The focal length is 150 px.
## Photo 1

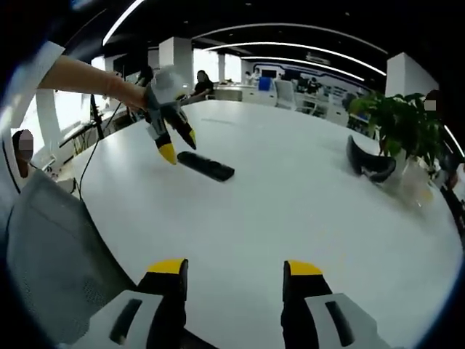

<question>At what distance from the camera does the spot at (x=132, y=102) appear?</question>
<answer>approx. 22.6 cm</answer>
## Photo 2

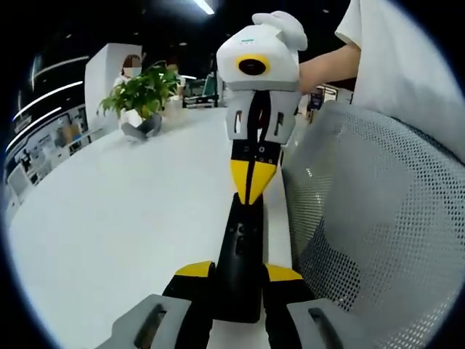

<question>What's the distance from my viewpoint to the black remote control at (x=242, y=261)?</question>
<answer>approx. 11.3 cm</answer>
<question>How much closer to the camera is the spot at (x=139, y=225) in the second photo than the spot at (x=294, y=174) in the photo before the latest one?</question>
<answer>15.1 cm</answer>
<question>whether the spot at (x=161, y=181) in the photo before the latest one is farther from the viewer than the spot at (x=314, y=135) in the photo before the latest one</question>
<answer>no</answer>
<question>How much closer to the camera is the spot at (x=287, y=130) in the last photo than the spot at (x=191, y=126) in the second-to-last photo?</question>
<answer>40.5 cm</answer>
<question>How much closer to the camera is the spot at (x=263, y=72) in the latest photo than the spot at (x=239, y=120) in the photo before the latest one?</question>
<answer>51.1 cm</answer>
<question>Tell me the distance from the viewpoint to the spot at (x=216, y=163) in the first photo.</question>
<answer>approx. 31.0 cm</answer>
